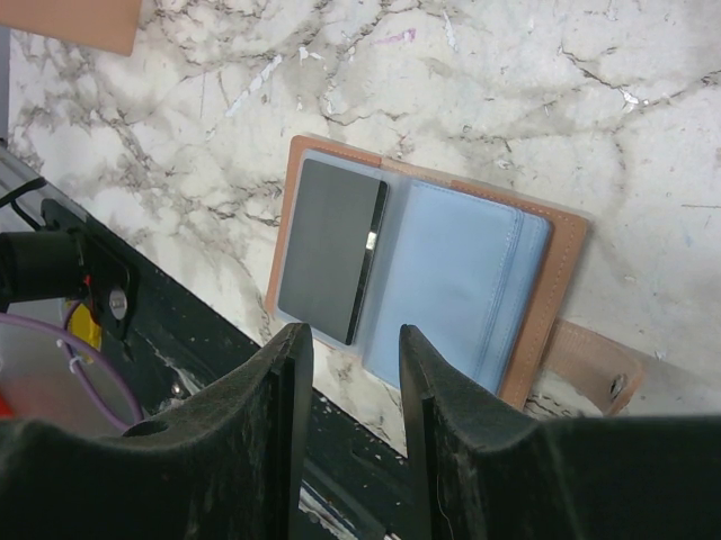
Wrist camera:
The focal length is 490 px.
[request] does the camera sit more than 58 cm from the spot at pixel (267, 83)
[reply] no
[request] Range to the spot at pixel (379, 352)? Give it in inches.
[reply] Around 9 in.
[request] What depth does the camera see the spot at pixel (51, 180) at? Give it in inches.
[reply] I'd estimate 20 in.
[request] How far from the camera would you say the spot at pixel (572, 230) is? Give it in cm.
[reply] Roughly 18 cm.
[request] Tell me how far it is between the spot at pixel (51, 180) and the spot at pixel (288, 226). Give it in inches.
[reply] Looks like 15 in.
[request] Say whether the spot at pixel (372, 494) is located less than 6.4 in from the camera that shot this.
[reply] no
